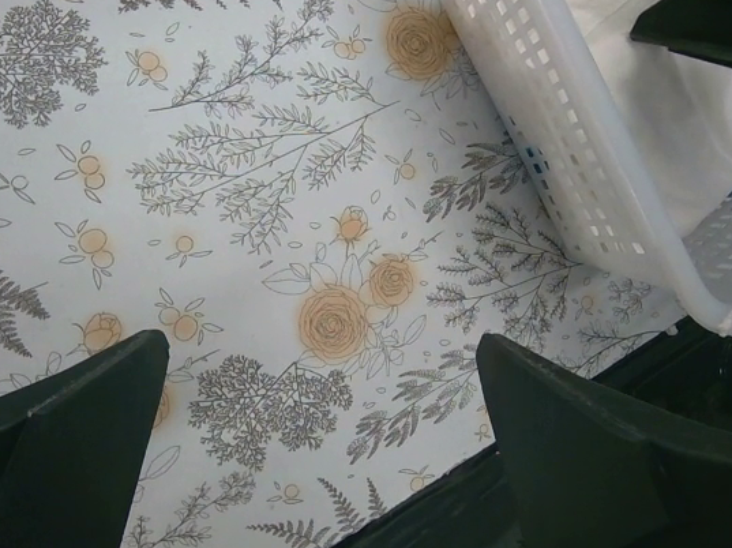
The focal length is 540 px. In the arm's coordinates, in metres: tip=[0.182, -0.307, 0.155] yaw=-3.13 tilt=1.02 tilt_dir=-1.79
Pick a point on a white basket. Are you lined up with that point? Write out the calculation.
White basket: pixel (505, 3)
Where the gripper would land if lowered straight down: (234, 340)
Offset right in the image: about 0.110 m
Offset up in the image: about 0.161 m
Image right, in the arm's axes = (cos(yaw), sin(yaw)) = (cos(-3.13), sin(-3.13)) = (-1.000, -0.012)
Image up, in the arm's axes = (-sin(yaw), cos(yaw)) = (0.012, -1.000)
Move = offset right * image right + offset up * image up = 0.110 * (-1.000, -0.012) + 0.161 * (0.012, -1.000) = (-0.108, -0.162) m
Target = tip + move = (0.182, -0.307) + (-0.108, -0.162) = (0.074, -0.469) m
Distance to move = sqrt((-0.108)^2 + (-0.162)^2) = 0.195 m
Lined up (within 0.02 m)? 0.195 >= 0.02, so no
